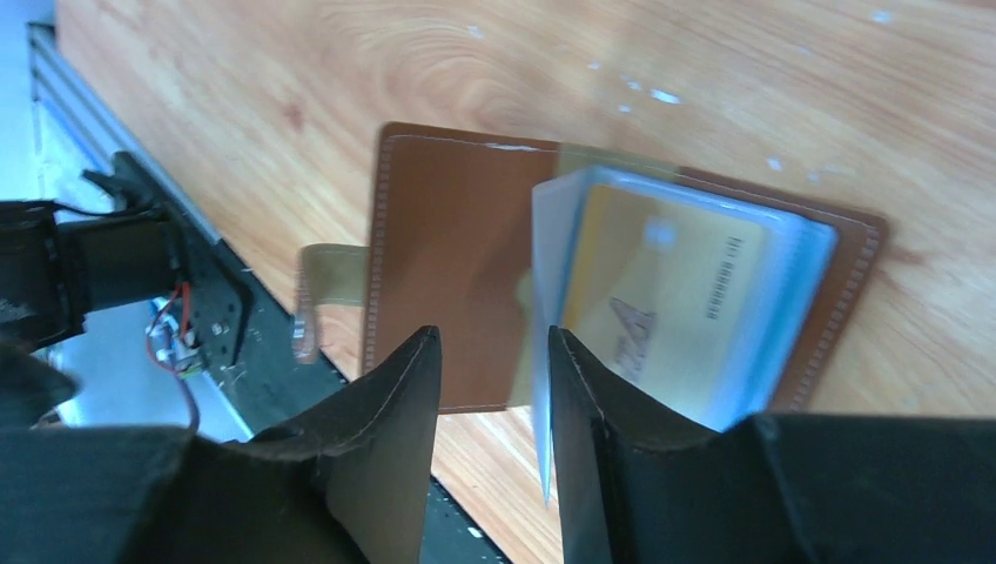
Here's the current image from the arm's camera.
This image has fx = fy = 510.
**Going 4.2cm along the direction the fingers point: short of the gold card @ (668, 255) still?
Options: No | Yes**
No

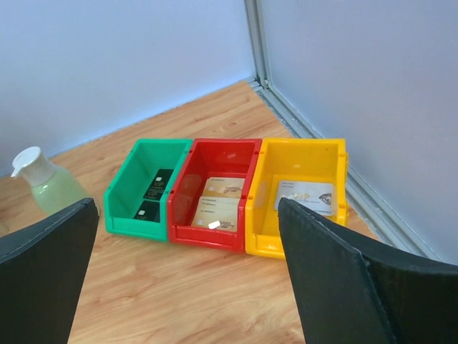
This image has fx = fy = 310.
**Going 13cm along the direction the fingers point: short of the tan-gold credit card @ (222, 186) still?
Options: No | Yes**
Yes

